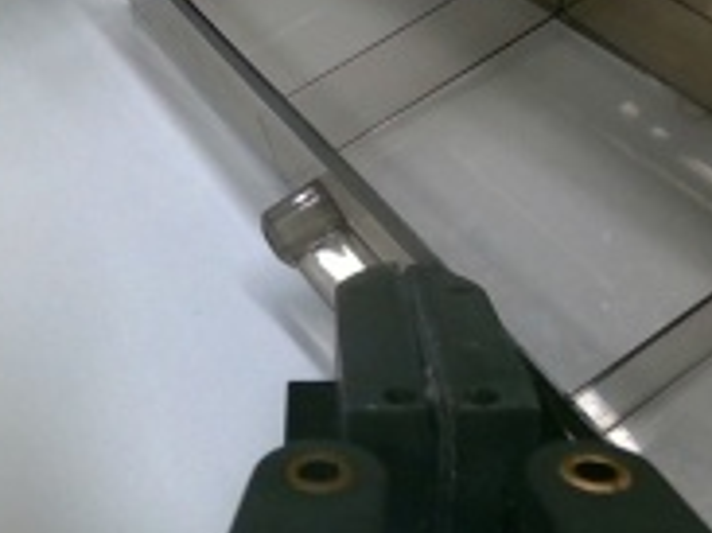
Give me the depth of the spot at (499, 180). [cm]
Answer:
approximately 15.0 centimeters
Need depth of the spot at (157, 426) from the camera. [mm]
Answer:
approximately 130 millimeters
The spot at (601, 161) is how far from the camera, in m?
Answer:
approximately 0.149 meters
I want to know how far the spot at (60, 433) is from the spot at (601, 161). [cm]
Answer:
approximately 10.2 centimeters
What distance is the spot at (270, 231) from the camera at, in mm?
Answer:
approximately 125 millimeters
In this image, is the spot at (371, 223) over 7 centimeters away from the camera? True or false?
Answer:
true
